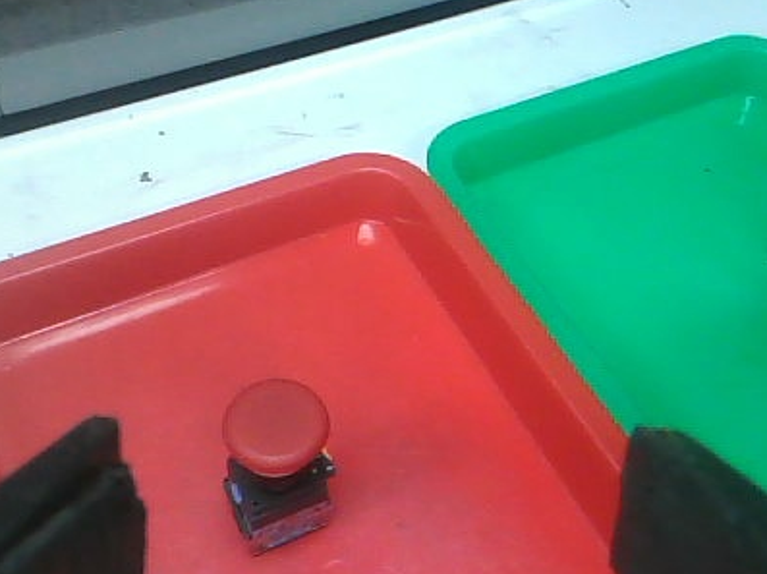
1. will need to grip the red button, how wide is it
3.7 centimetres.
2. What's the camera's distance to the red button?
33.8 centimetres.
